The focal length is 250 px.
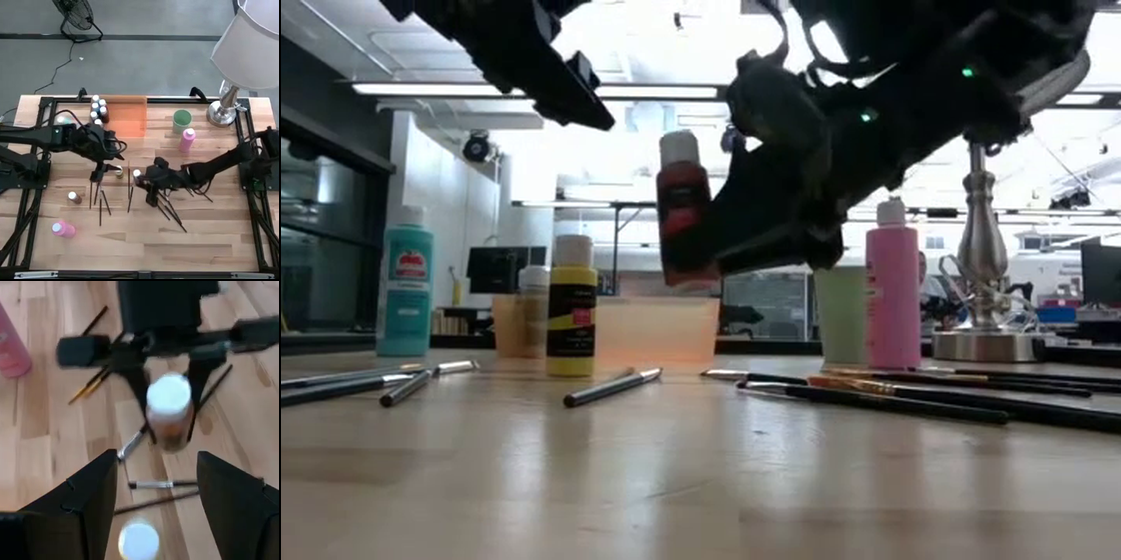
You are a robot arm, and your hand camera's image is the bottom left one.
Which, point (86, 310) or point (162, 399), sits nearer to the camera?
point (162, 399)

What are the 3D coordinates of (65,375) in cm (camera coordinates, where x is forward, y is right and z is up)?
(36.9, -10.9, 6.7)

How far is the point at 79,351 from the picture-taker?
0.698 feet

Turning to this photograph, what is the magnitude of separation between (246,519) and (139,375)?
164 mm

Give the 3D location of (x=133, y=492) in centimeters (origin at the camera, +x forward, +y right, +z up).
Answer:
(28.4, -0.7, -8.2)

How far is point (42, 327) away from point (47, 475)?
0.853 ft

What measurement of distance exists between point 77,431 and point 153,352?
0.517 feet

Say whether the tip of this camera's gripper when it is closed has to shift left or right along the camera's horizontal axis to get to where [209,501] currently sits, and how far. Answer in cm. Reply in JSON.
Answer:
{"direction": "right", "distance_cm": 1.7}

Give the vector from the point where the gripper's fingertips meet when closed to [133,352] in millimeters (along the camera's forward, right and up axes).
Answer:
(104, -13, 78)

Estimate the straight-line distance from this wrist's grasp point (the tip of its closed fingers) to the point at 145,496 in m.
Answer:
0.184

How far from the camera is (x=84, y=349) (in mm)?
212

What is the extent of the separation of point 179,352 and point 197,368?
0.076ft

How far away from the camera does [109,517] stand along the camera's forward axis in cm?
8.6

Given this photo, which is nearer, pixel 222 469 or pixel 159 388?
pixel 222 469

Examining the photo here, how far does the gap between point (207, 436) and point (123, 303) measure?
0.197 m

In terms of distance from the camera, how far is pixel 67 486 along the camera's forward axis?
7.3 centimetres

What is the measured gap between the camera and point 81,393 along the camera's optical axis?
0.352 metres

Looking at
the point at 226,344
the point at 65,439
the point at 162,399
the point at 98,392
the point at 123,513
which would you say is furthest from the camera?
the point at 98,392

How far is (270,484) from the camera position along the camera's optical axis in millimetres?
286

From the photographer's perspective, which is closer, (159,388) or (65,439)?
(159,388)

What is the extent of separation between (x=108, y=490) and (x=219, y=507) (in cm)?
3.8

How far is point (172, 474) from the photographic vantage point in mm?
293

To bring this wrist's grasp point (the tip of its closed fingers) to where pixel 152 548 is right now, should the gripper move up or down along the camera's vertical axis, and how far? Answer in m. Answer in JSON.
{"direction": "down", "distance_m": 0.066}

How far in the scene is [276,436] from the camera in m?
0.315

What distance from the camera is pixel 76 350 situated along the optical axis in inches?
8.39

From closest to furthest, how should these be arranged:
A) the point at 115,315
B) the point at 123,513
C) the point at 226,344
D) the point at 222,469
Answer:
the point at 222,469 → the point at 226,344 → the point at 123,513 → the point at 115,315

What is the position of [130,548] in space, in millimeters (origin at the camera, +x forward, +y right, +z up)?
(168, -6, -86)
